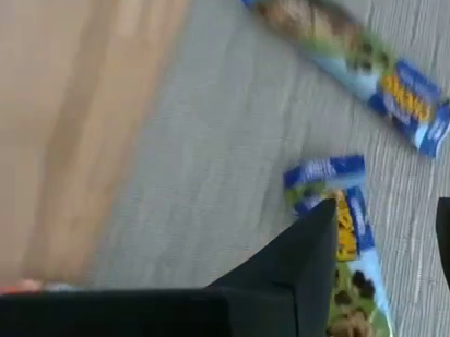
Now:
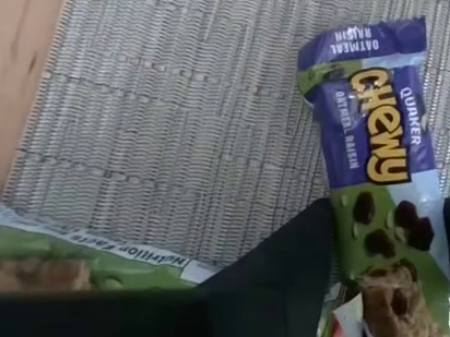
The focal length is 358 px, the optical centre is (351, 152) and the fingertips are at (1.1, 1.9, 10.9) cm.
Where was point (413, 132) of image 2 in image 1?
[360, 228]
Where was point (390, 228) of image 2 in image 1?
[349, 288]
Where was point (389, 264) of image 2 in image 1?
[349, 311]
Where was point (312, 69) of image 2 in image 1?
[294, 187]
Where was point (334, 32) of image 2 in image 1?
[308, 164]
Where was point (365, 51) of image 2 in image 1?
[328, 176]
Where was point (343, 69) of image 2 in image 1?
[314, 187]
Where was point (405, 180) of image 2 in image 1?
[357, 258]
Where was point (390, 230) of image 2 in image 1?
[349, 290]
